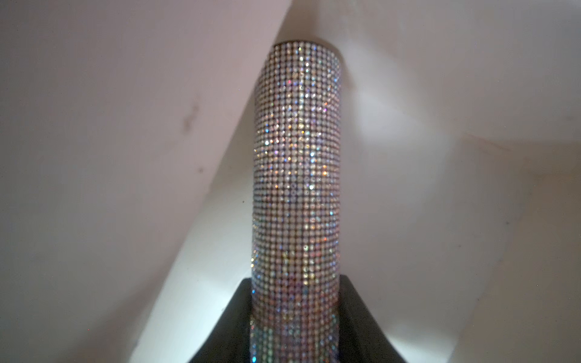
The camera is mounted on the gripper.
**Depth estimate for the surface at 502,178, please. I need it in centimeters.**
10 centimeters

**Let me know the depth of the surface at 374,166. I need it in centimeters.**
10 centimeters

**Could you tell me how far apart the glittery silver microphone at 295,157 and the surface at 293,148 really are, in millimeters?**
3 millimeters

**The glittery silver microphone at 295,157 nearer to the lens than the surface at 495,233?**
yes

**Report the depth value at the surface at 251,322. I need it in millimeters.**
73 millimeters

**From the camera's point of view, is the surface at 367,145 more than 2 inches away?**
yes

